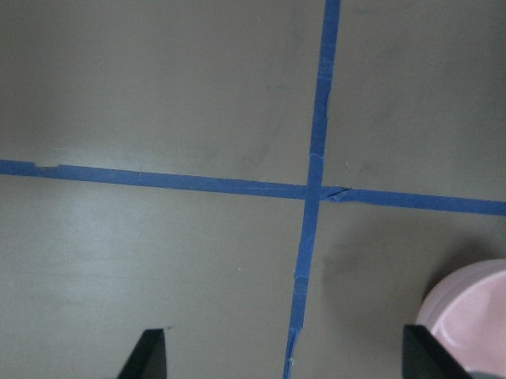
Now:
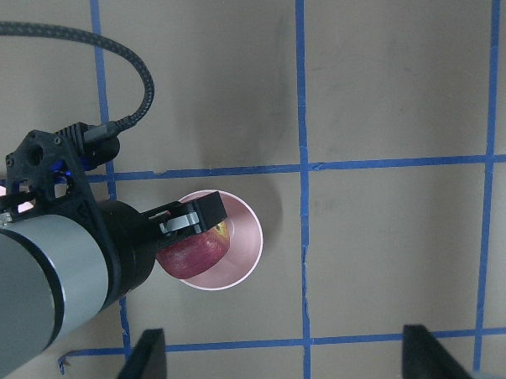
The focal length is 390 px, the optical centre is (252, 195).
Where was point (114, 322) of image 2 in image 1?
out of view
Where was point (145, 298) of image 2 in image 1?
out of view
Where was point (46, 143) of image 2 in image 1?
moved
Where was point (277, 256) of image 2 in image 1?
[243, 341]
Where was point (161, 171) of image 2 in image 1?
[49, 165]
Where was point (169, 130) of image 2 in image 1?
[72, 90]
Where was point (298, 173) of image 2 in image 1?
[300, 202]
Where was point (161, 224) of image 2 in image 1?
moved
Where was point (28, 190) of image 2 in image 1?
moved
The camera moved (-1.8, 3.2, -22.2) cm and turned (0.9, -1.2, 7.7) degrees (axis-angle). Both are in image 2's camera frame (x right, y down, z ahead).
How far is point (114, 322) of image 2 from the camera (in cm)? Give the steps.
Same point in image 1: out of view, so can't triangulate
Depth ≈ 51.7 cm
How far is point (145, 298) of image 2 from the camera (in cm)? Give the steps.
Same point in image 1: out of view, so can't triangulate
Depth ≈ 51.2 cm
